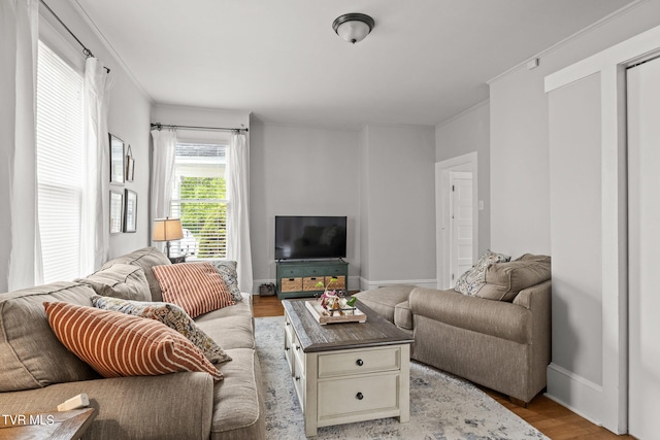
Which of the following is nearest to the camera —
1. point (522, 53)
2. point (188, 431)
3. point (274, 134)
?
point (188, 431)

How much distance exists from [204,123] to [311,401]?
13.6 feet

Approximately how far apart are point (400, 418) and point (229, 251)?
351cm

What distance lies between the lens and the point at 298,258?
18.1ft

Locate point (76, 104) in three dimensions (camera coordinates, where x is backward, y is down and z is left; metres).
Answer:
(-2.51, -0.82, 1.80)

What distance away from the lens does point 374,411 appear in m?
2.02

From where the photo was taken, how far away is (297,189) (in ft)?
18.8

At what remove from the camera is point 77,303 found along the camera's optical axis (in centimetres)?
149

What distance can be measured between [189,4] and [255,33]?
1.78 ft

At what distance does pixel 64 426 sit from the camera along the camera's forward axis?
3.01 ft

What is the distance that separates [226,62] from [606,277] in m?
3.48

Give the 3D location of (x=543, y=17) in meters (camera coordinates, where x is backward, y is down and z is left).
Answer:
(-2.61, -1.50, -1.58)

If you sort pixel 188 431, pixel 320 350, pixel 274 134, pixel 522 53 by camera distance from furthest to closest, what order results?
1. pixel 274 134
2. pixel 522 53
3. pixel 320 350
4. pixel 188 431

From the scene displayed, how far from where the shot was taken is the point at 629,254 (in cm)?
203

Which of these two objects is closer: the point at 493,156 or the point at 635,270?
the point at 635,270

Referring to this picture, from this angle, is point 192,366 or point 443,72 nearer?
point 192,366

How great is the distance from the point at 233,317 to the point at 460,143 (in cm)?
407

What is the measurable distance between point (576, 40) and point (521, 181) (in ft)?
4.04

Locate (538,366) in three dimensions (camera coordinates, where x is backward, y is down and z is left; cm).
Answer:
(-233, 97, -138)

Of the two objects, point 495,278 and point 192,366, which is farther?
point 495,278

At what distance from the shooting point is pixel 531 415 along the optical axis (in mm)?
2180

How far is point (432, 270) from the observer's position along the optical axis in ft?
18.9

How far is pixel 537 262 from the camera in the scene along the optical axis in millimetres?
2779
